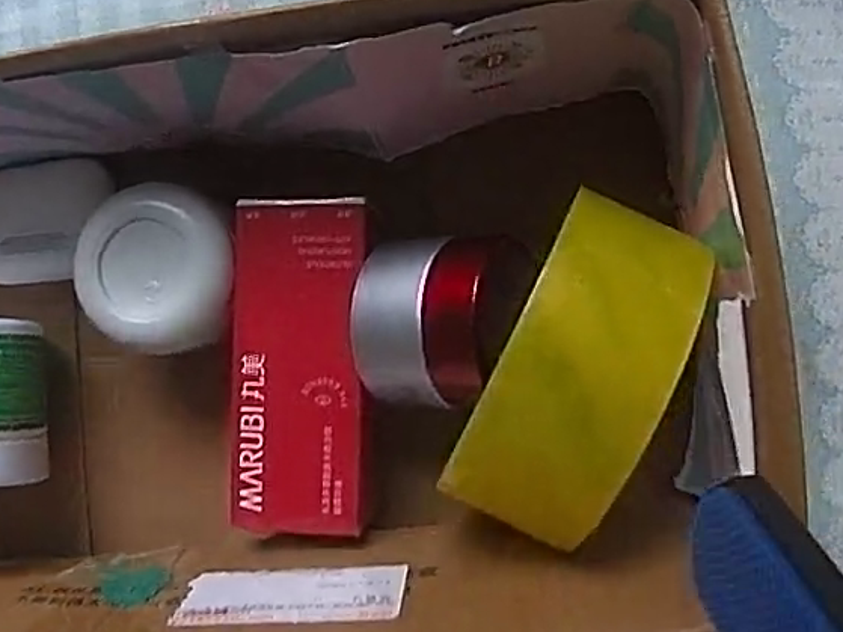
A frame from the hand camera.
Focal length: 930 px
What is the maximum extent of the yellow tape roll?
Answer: 8.5 cm
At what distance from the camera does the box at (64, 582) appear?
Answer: 27.9 cm
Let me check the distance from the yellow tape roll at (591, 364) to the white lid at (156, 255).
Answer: 14.0 cm
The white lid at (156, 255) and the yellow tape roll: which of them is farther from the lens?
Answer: the white lid
